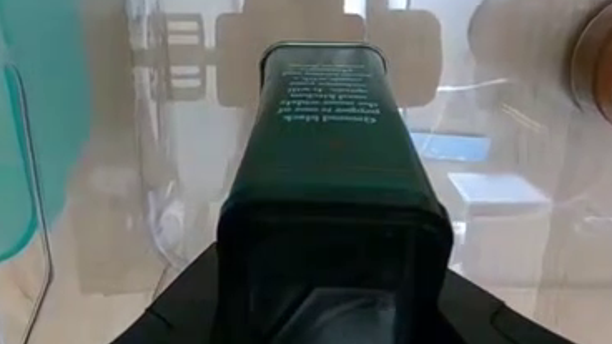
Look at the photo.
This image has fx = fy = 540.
The photo places the spot at pixel <461, 265> at a depth of 8.9 inches.
The distance between the camera and the dark grey tin at <325, 122> comes out to 3.8 inches.
The z-distance from the camera to the spot at pixel <185, 231> is 8.4 inches.
Relative to the camera, the spot at pixel <371, 30> sits at a depth of 7.5 inches.
The distance from the dark grey tin at <325, 122> to the spot at pixel <331, 24> is 4.0 inches.
From where the picture was taken, the spot at pixel <152, 255> is about 8.5 inches away.
The spot at pixel <331, 24> appears at a camera distance of 7.4 inches.
In camera coordinates, the spot at pixel <488, 173> has a depth of 8.3 inches.
